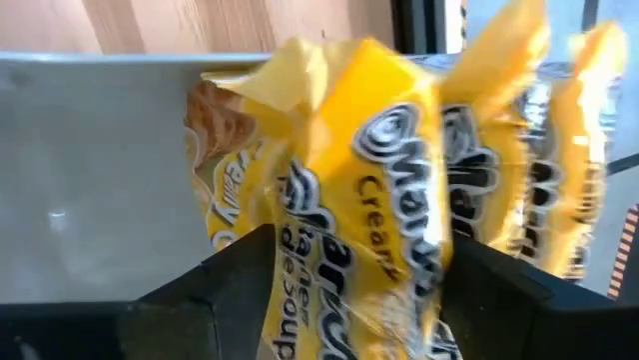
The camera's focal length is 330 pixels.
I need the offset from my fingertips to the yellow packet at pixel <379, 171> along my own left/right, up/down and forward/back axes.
Right 0.2 centimetres; up 3.1 centimetres; back 2.5 centimetres
